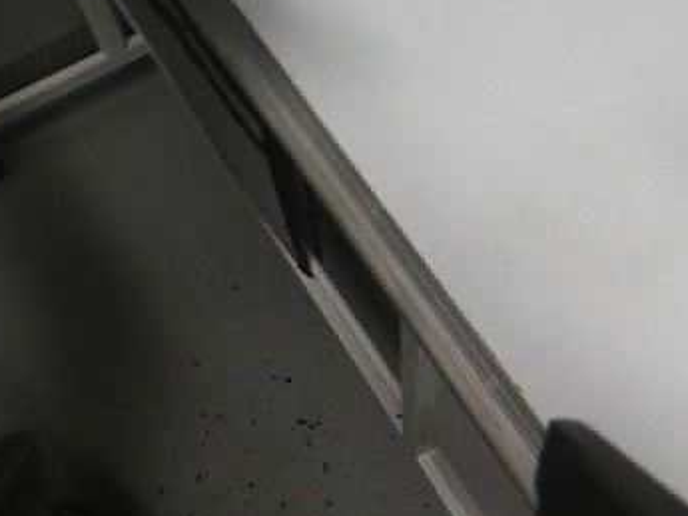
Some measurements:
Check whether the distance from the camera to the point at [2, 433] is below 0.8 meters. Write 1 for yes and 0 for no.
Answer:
0
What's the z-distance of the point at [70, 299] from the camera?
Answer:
about 1.27 meters
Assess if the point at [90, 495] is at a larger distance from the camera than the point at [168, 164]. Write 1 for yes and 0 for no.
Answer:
0
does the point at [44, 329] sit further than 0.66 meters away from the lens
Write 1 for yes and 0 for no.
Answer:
1
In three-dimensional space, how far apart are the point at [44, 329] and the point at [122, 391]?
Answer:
about 0.14 meters
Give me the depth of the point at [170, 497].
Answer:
about 1.14 meters
